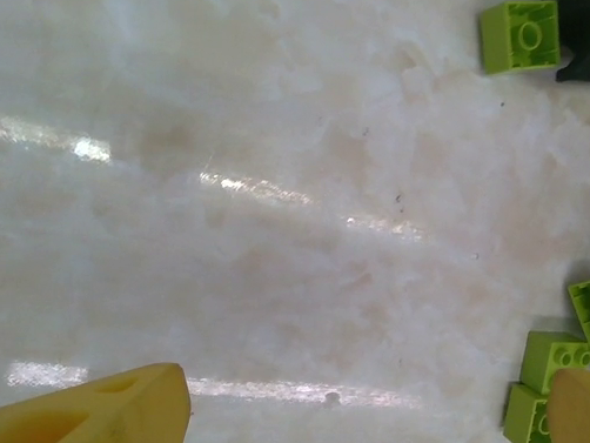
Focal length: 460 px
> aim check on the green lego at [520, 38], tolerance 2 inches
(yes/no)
no
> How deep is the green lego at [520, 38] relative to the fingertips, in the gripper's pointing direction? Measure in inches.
6.7
